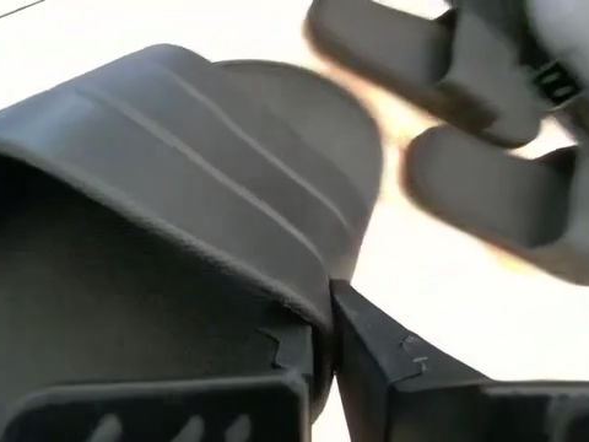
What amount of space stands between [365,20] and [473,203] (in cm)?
18.9

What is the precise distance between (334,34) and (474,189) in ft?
0.61

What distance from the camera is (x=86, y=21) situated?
33.4 cm

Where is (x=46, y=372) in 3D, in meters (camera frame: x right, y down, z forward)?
(-0.077, 0.047, 0.120)

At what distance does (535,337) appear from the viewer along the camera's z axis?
341 millimetres

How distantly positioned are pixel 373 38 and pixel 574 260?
264 millimetres

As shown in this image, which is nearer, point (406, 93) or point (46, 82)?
point (46, 82)

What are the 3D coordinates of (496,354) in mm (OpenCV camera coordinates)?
(166, 110, 328)

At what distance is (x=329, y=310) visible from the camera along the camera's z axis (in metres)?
0.09

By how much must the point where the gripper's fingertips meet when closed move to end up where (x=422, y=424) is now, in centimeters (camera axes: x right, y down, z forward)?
(0.9, 0.5, -6.0)

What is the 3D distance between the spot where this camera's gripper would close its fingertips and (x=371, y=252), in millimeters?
226

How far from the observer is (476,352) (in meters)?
0.32

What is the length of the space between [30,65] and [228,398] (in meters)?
0.37

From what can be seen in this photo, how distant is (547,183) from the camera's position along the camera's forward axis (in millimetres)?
354

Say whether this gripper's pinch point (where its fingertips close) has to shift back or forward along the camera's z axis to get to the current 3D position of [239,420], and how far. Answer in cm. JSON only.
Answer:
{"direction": "back", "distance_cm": 7.4}

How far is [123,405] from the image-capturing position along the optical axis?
35mm

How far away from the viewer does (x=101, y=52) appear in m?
0.33

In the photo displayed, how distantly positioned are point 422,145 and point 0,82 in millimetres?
343

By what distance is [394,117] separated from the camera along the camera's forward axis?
1.230 feet

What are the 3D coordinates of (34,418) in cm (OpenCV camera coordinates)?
(-2.4, 1.8, 3.5)

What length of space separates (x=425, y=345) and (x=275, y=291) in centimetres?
3.3

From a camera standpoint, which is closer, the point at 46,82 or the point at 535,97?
the point at 46,82

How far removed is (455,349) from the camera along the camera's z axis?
0.32 metres

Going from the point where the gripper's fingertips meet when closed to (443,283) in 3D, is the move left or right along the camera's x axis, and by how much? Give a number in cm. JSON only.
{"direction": "right", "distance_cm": 11.8}
